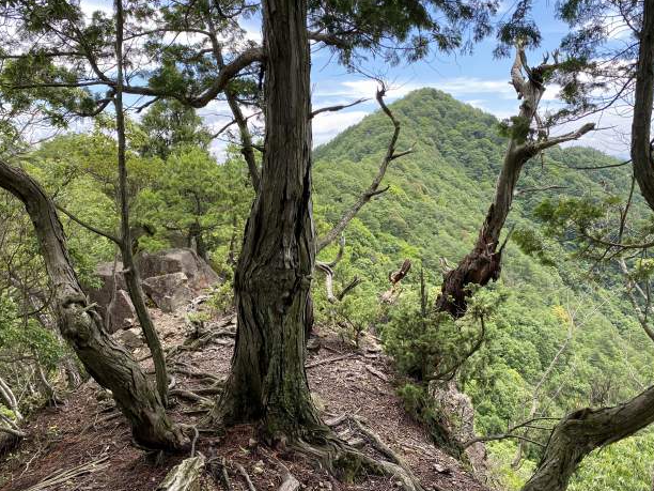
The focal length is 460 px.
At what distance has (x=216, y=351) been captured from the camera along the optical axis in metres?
6.11

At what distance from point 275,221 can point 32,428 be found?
11.5 feet

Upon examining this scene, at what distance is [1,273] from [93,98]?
5.74 m

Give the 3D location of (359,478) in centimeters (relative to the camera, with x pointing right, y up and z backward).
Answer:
(23, -168, -329)

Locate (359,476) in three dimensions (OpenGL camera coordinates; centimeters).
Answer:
(23, -167, -331)

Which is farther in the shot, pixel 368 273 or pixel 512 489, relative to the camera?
pixel 368 273

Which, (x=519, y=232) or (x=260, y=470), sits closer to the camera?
(x=260, y=470)

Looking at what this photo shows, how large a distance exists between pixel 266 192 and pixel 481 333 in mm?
3570

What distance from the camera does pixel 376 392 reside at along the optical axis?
562 cm

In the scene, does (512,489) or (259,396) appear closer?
(259,396)

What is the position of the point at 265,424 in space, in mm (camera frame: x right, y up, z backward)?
(-428, -1241, -3169)

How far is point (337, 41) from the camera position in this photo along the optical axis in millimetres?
4346

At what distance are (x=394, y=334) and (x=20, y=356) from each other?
447cm

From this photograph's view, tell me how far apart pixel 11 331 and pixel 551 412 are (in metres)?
20.6

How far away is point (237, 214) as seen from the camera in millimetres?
12952

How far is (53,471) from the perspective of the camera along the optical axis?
326 cm

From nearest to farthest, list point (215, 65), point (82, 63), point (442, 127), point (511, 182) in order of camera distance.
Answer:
point (82, 63) → point (215, 65) → point (511, 182) → point (442, 127)

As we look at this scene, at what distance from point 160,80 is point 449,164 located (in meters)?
51.7

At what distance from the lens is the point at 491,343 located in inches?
220

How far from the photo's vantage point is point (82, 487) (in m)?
2.81

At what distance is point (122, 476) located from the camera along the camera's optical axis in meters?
2.87

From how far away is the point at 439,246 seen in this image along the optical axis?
31.7 meters

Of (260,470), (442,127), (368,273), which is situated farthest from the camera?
(442,127)
